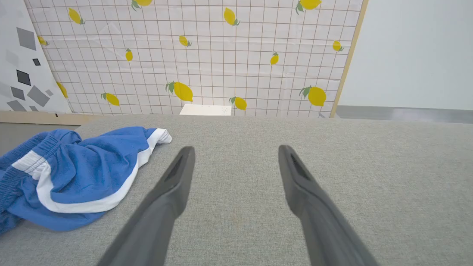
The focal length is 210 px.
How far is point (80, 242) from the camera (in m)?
0.213
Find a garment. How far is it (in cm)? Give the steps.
Location: (60, 180)
Opposite edges: (52, 131), (70, 229)
Span in the image = √((70 − 52)² + (229 − 131)²) = 100 px
Actual span ≈ 10.9 cm
Distance from the camera = focal length × actual span / span in the image = 210 × 10.9 / 100 = 22.9 cm
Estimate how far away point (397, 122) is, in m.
0.429
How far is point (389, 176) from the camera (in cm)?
28.4
